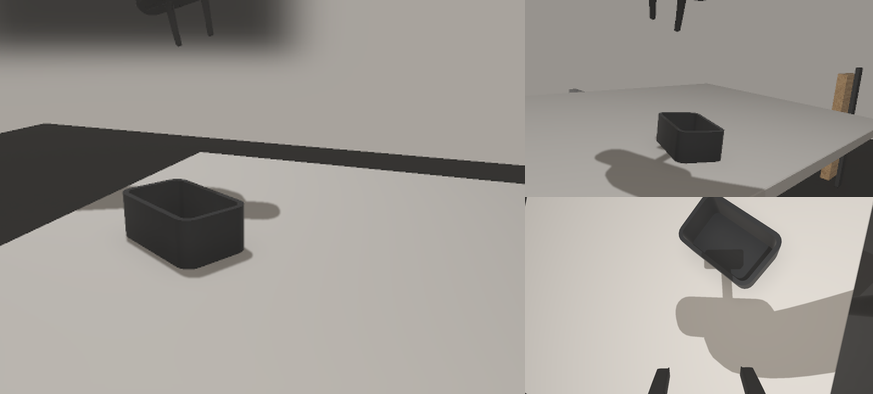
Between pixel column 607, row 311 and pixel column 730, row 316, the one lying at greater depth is pixel column 607, row 311.
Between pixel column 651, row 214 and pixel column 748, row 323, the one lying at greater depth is pixel column 651, row 214.
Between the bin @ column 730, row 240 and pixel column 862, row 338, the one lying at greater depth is pixel column 862, row 338.
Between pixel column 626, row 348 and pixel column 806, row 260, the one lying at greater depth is pixel column 626, row 348.
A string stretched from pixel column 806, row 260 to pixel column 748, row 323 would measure 146 mm.
